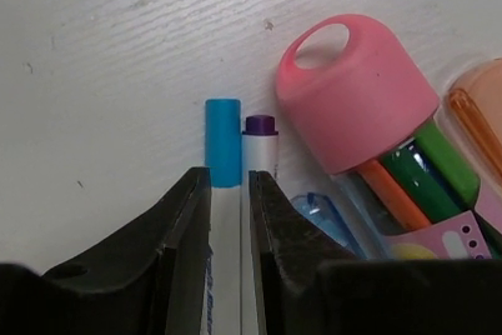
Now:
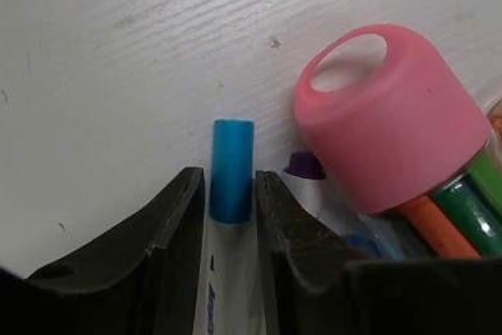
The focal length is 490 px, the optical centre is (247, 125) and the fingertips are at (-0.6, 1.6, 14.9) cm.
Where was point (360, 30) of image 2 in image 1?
[330, 19]
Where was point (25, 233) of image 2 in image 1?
[47, 190]
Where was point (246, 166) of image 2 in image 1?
[235, 136]
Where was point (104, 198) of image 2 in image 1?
[118, 159]
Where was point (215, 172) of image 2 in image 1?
[209, 141]
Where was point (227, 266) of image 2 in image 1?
[222, 221]
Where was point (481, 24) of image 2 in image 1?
[444, 11]
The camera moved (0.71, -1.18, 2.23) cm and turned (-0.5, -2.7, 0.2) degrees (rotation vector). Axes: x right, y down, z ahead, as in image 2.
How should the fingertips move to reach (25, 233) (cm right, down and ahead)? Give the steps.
Same point in image 1: (47, 190)
Lens distortion: small
Corrected for the turn = (47, 190) rotated by (0.5, 2.7, -0.2) degrees = (74, 185)
Shift in x = 74 - 25 = 49 px
Pixels from centre = 74 - 247 = -173 px
Depth = (focal length * move right - pixels from centre * move ahead) / shift = (490 * 0.71 - (-173) * 2.23) / 49 = (347.9 - (-385.79)) / 49 = 733.69 / 49 = 15.0 cm
Right of the camera = (x - centre x) * depth / focal length = (25 - 247) * 15.0 / 490 = -6.8 cm
Down from the camera = (y - centre y) * depth / focal length = (233 - 125) * 15.0 / 490 = 3.3 cm
From the fingertips = (right, down, depth) - fingertips = (-6.8, 3.3, 15.0) - (-0.6, 1.6, 14.9) = (-6.2, 1.7, 0.1) cm
Between the fingers? no
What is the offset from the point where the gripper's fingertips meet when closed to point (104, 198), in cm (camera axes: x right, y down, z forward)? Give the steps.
Same point in image 1: (118, 159)
Lens distortion: small
Corrected for the turn = (118, 159) rotated by (0.5, 2.7, -0.2) degrees = (143, 155)
Shift in y = 155 - 198 = -43 px
Pixels from centre = 155 - 125 = 30 px
Depth = (focal length * move down - pixels from centre * move ahead) / shift = (490 * (-1.18) - 30 * 2.23) / (-43) = (-578.2 - 66.9) / (-43) = -645.1 / (-43) = 15.0 cm
Right of the camera = (x - centre x) * depth / focal length = (104 - 247) * 15.0 / 490 = -4.4 cm
Down from the camera = (y - centre y) * depth / focal length = (198 - 125) * 15.0 / 490 = 2.2 cm
From the fingertips = (right, down, depth) - fingertips = (-4.4, 2.2, 15.0) - (-0.6, 1.6, 14.9) = (-3.8, 0.6, 0.1) cm
Between the fingers? maybe
